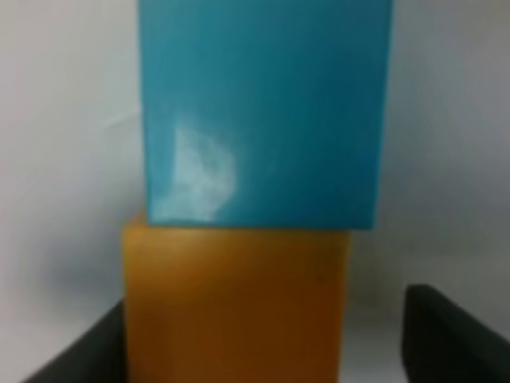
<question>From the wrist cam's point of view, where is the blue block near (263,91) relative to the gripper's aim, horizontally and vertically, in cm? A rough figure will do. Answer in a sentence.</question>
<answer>Shift 0 cm to the left and 6 cm up.</answer>
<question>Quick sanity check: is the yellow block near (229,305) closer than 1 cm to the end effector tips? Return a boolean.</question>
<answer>false</answer>
